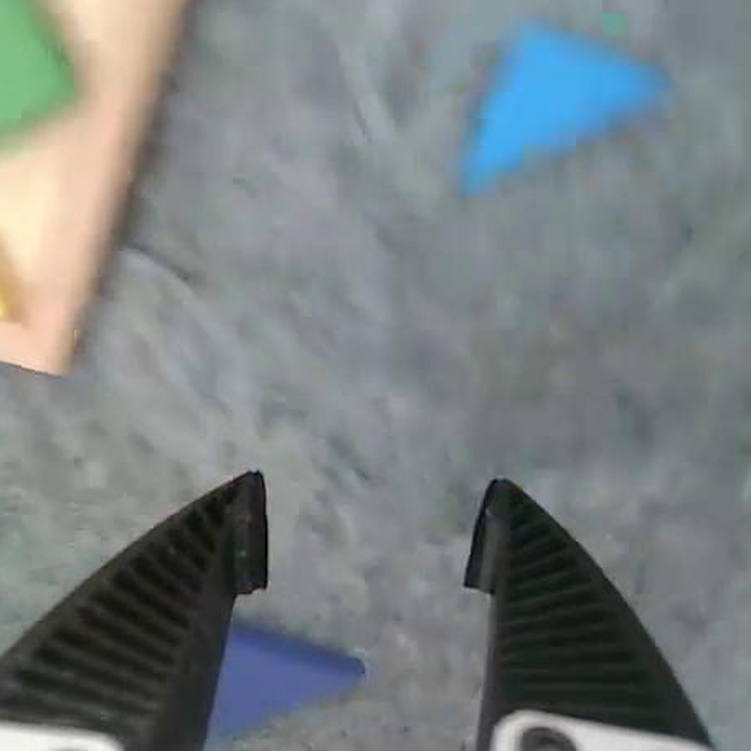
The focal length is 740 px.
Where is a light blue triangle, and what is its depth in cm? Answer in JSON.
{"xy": [552, 94], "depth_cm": 15.9}
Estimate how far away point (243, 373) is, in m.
0.179
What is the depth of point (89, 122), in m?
0.155
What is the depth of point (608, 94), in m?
0.161
